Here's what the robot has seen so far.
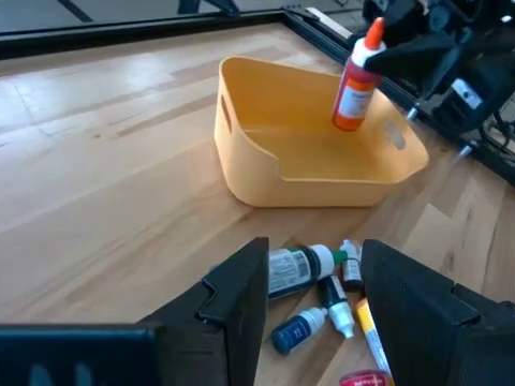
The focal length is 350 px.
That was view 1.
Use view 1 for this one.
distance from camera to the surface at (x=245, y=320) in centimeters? 7.1 centimeters.
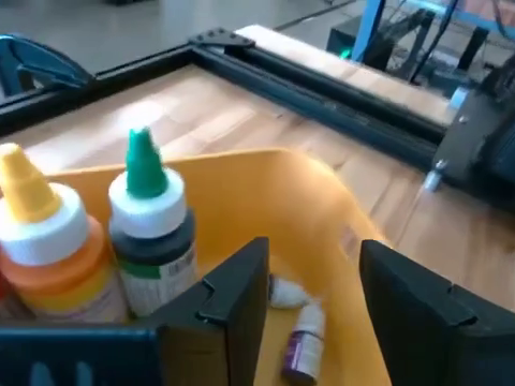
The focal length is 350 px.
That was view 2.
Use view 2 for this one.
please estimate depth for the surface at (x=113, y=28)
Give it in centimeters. 275.7 centimeters.
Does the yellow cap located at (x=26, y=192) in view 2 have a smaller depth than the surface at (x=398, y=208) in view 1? Yes.
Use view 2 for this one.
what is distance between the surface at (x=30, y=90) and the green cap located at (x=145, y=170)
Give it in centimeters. 29.7 centimeters.
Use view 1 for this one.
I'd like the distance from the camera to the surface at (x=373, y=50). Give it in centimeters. 30.1 centimeters.
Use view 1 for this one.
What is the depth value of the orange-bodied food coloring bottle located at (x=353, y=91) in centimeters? 32.7 centimeters.
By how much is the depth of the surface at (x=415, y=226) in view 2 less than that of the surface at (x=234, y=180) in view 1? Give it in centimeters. 5.1 centimeters.
